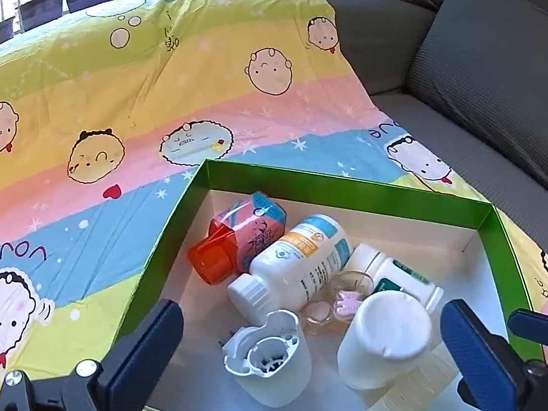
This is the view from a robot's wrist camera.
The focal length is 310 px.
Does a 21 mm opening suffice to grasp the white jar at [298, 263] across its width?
no
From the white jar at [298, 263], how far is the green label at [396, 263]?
My estimate is 8.1 cm.
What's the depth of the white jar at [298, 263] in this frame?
I'd say 21.6 cm.
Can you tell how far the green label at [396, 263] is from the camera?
It's about 24.1 cm away.
